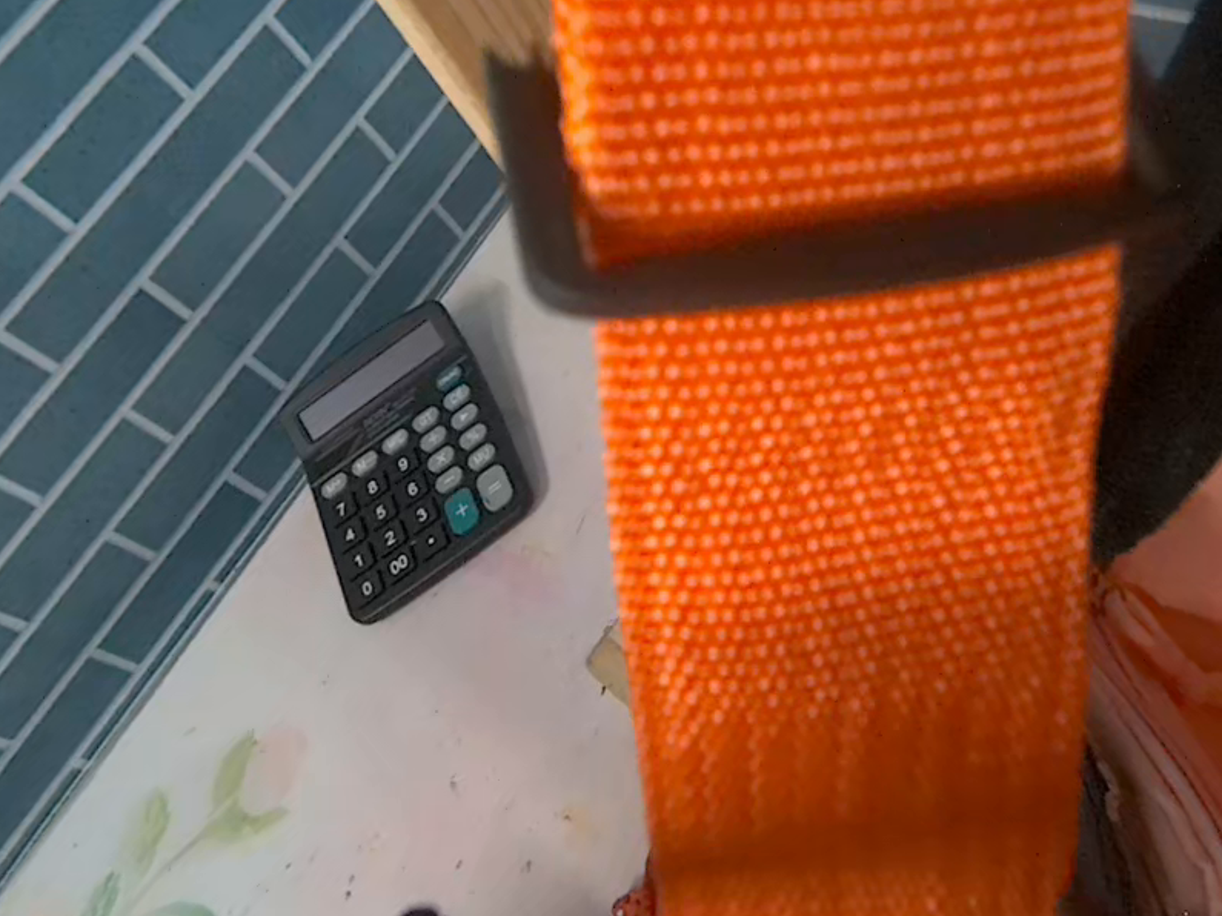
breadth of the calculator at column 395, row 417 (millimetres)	118
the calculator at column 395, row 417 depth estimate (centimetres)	59.3
